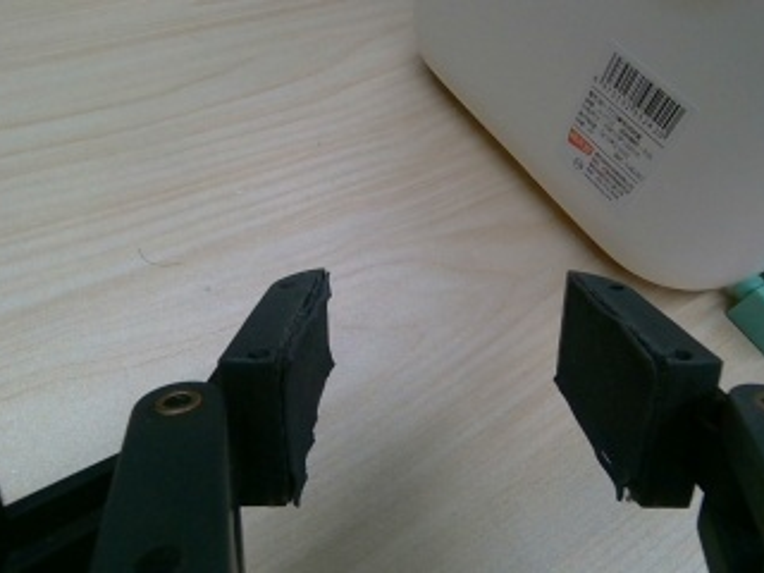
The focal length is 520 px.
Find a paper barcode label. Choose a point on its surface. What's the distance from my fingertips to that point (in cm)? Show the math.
Where the fingertips would meet: at (447, 321), depth ≈ 11.4 cm
Paper barcode label: at (629, 115), depth ≈ 13.5 cm
Ahead = object depth − fingertip depth = 13.5 − 11.4 = 2.1 cm
Right of the fingertips ≈ 5.0 cm
Down from the fingertips ≈ -5.2 cm
Straight-line distance = √(ahead² + right² + down²) = √(2.1² + 5.0² + (-5.2)²) = 7.5 cm
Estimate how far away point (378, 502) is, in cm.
12.7
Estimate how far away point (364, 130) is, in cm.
20.0
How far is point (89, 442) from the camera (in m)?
0.13
